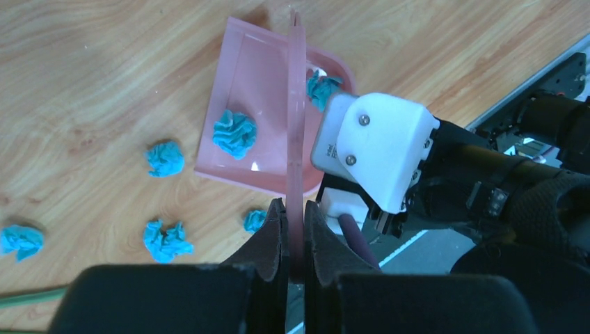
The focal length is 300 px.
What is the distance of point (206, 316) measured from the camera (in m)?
0.03

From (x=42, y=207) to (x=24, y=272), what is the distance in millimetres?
79

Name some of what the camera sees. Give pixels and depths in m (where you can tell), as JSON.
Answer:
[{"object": "brush", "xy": [298, 91]}, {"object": "pink dustpan", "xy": [258, 77], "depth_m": 0.283}, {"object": "orange-brown wood-grain counter", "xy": [105, 56], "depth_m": 0.236}]

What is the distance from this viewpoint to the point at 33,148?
0.811ft

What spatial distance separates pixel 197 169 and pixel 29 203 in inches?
5.75

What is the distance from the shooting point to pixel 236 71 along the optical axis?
0.28 m

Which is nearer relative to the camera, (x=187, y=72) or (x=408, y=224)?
(x=408, y=224)

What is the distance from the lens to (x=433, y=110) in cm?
37.9

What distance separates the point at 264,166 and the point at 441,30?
0.25 metres

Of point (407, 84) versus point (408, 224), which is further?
point (407, 84)

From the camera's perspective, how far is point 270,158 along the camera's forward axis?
0.32 metres

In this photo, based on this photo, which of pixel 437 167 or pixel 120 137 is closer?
pixel 437 167

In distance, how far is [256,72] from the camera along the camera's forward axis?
281 millimetres

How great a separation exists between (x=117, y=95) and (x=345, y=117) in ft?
0.69

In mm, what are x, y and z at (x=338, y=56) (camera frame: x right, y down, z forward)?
(38, -115, 303)

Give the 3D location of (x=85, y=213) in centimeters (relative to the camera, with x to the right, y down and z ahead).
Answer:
(-20.7, 4.2, 28.6)

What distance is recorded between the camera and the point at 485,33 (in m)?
0.35

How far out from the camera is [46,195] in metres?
0.27
